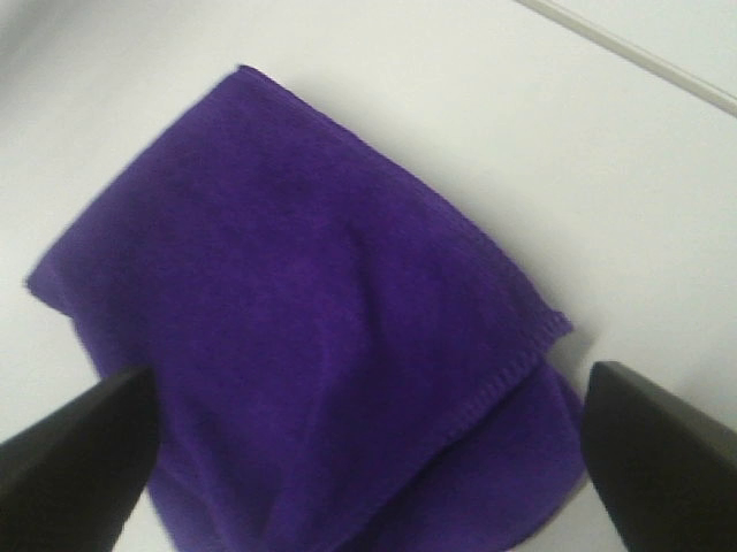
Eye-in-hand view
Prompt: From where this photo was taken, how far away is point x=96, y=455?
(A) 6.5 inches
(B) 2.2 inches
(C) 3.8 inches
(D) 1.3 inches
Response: (C)

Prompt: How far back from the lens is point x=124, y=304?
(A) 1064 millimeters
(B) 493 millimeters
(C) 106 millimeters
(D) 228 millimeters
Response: (D)

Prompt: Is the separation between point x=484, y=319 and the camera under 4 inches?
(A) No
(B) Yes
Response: (A)

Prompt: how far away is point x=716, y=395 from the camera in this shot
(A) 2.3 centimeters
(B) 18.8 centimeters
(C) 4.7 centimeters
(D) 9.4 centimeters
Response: (B)

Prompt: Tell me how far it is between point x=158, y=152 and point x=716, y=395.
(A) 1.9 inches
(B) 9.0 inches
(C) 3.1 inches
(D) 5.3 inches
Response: (B)

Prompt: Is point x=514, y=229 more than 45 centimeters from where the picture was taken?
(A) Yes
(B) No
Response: (B)

